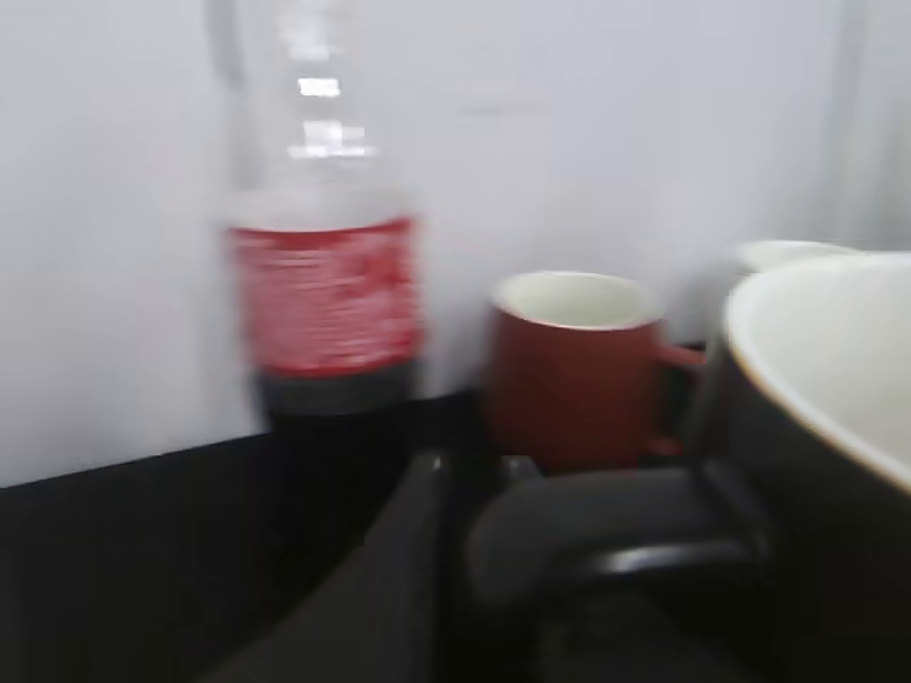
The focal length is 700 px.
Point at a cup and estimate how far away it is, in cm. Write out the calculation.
Pixel: (577, 355)
Edge pixels: (489, 366), (661, 381)
Apparent span = √((661 − 489)² + (381 − 366)²) = 173 px
Physical span ≈ 8.1 cm
Depth = focal length × physical span ÷ apparent span = 700 × 8.1 ÷ 173 = 32.8 cm
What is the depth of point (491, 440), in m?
0.365
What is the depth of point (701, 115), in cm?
43.3
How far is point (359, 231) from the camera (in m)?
0.193
